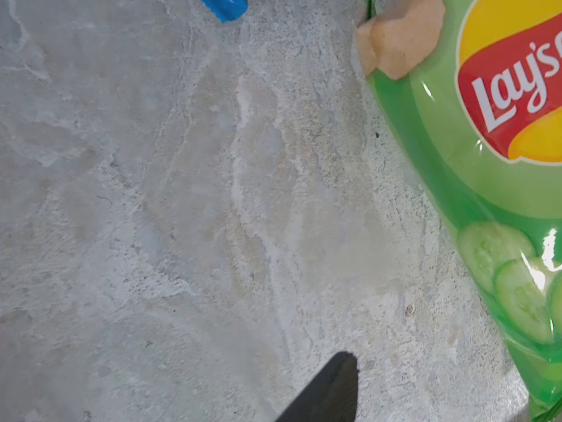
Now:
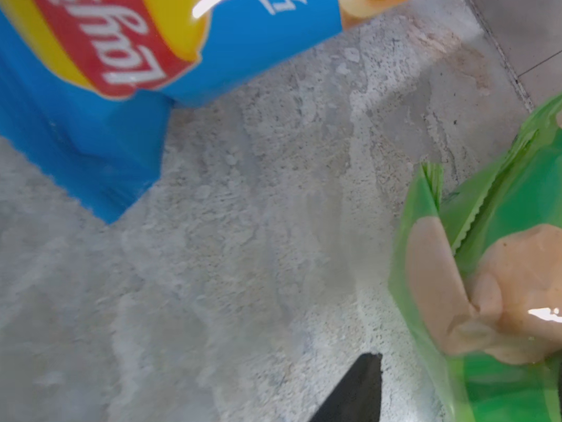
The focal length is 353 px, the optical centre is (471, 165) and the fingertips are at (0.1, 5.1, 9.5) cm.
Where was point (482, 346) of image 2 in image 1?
[374, 63]
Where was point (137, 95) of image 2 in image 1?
out of view
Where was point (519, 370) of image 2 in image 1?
[397, 79]
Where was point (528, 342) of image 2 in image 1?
[395, 57]
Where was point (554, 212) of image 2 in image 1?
out of view
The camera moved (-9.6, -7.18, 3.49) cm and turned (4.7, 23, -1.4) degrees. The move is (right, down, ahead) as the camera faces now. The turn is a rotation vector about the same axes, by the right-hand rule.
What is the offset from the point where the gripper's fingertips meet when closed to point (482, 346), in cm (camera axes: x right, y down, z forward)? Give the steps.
In image 1: (374, 63)
Lens distortion: small
Without the rotation = (374, 63) rotated by (-4.7, -23, 1.4) degrees = (200, 70)
Disparity in x = 200 - 482 = -282 px
Pixels from centre = 200 - 471 = -271 px
Depth = (focal length · move right - pixels from centre · move ahead) / disparity = (353 · (-9.6) - (-271) · 3.49) / (-282) = (-3388.8 - (-945.79)) / (-282) = -2443.01 / (-282) = 8.7 cm
Right of the camera ≈ 0.3 cm
Down from the camera ≈ 4.1 cm
Offset = (right, down, depth) - fingertips = (0.3, 4.1, 8.7) - (0.1, 5.1, 9.5) = (0.2, -1.0, -0.8) cm
Between the fingers? maybe
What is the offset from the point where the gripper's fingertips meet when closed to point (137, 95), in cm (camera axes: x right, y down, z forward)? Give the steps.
In image 1: out of view, so can't triangulate
Depth by eye ≈ 7.6 cm
Right of the camera = (x - centre x) · depth / focal length = (137 - 471) · 7.6 / 353 = -7.2 cm
Down from the camera = (y - centre y) · depth / focal length = (95 - 165) · 7.6 / 353 = -1.5 cm
Offset = (right, down, depth) - fingertips = (-7.2, -1.5, 7.6) - (0.1, 5.1, 9.5) = (-7.3, -6.6, -1.9) cm
Between the fingers? no
